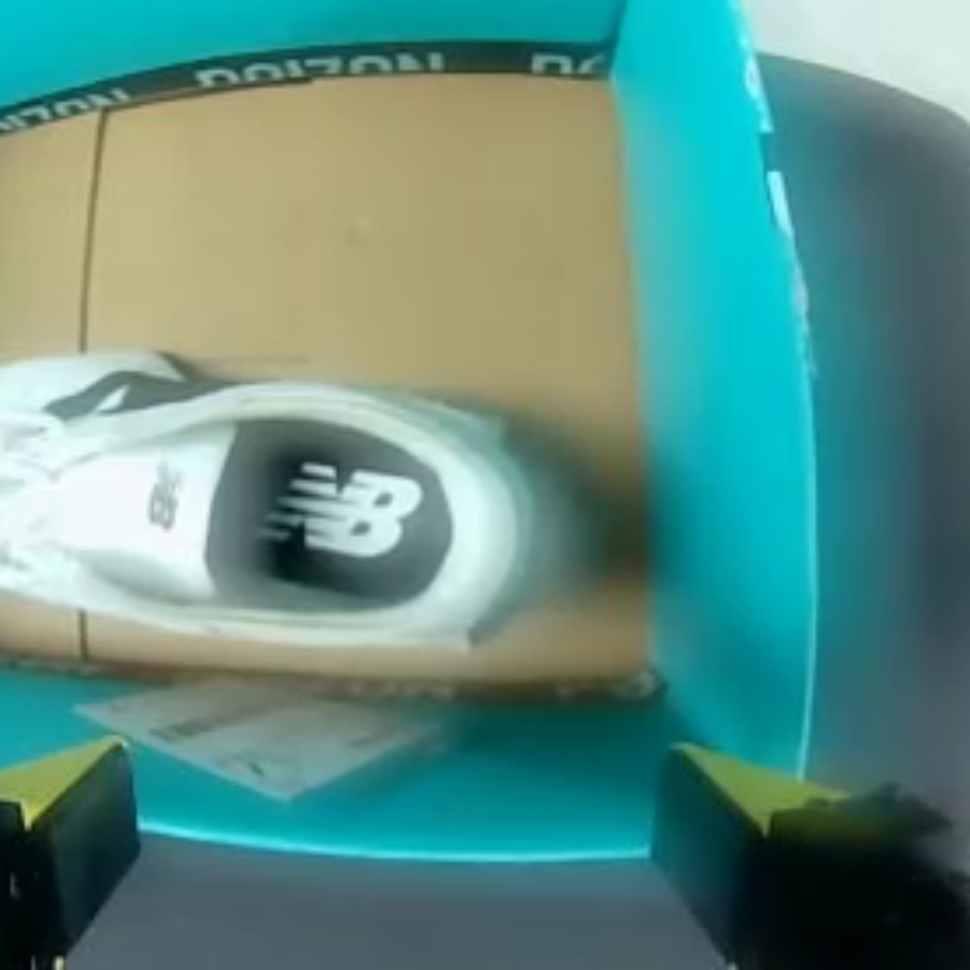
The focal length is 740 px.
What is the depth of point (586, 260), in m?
0.30
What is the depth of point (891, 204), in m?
0.29
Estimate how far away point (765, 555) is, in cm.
17.1
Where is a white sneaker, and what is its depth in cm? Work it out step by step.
Location: (271, 513)
Edges: (207, 631), (246, 386)
Span in pixels = √((246 - 207)² + (631 - 386)²) = 248 px
Real span ≈ 8.0 cm
Depth = focal length × real span / span in pixels = 740 × 8.0 / 248 = 23.9 cm
